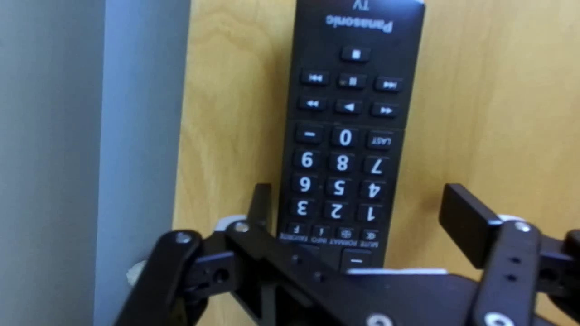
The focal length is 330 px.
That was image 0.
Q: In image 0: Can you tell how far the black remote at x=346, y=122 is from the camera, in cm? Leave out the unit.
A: 13.5
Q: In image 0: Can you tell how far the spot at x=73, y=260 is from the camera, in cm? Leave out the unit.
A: 38.6
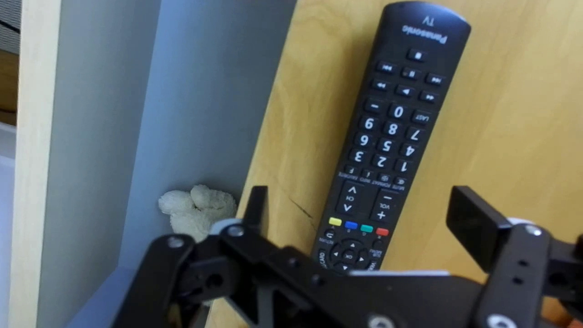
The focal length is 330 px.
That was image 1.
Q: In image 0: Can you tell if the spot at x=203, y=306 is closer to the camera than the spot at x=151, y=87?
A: yes
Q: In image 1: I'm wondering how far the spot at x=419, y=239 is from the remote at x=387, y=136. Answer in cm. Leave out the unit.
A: 9.8
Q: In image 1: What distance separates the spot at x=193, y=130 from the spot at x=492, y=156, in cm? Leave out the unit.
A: 36.9
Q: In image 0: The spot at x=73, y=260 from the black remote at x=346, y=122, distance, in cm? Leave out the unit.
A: 39.4
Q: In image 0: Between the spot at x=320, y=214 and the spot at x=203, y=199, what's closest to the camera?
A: spot at x=320, y=214
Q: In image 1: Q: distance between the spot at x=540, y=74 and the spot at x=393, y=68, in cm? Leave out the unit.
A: 10.6
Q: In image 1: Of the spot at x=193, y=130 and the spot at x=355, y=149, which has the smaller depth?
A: spot at x=355, y=149
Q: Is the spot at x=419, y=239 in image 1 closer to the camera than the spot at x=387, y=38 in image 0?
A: no
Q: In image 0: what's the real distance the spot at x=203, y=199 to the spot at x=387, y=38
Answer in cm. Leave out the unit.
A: 11.3
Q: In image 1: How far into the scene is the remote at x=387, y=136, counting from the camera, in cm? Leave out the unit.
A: 20.2
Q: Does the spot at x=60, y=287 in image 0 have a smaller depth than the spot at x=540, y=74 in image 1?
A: no
